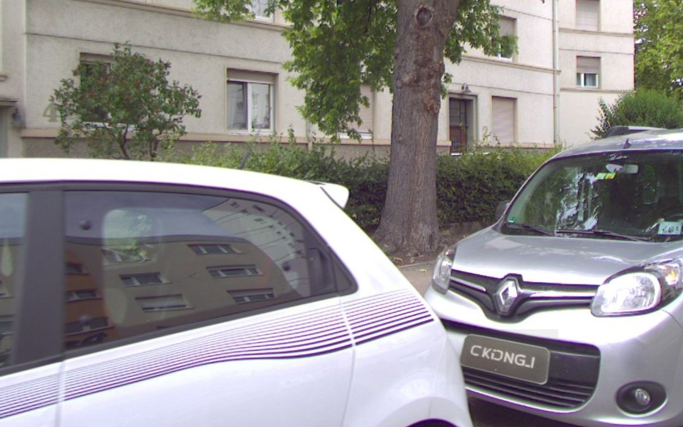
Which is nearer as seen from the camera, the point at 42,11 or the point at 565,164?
the point at 565,164

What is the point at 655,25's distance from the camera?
5363 centimetres

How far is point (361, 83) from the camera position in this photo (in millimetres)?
10864

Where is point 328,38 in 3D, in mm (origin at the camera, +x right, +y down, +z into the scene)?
(-229, -2848, 10787)

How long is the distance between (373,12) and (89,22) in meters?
7.28

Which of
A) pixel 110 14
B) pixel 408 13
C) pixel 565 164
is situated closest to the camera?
pixel 565 164

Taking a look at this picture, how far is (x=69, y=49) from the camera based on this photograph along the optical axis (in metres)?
14.1

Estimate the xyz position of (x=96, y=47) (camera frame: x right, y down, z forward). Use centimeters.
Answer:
(-554, -363, 1452)

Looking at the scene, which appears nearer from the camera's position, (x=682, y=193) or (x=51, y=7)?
(x=682, y=193)

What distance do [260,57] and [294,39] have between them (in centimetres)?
684

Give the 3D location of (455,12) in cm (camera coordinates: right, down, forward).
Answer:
(169, -287, 936)

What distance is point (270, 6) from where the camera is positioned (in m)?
9.04

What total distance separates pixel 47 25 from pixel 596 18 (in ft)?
93.3

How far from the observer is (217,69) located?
1645 cm

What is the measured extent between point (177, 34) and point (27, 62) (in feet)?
11.5

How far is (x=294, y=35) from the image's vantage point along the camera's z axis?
10.5 meters

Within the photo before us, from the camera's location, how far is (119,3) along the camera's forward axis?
48.3ft

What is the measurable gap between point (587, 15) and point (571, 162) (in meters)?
31.7

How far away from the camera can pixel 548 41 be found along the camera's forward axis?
84.2ft

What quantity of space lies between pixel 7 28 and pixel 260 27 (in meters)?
6.18

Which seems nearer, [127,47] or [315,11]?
[315,11]

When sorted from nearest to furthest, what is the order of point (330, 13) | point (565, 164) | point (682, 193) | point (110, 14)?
point (565, 164) → point (682, 193) → point (330, 13) → point (110, 14)

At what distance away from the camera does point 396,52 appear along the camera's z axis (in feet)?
30.6
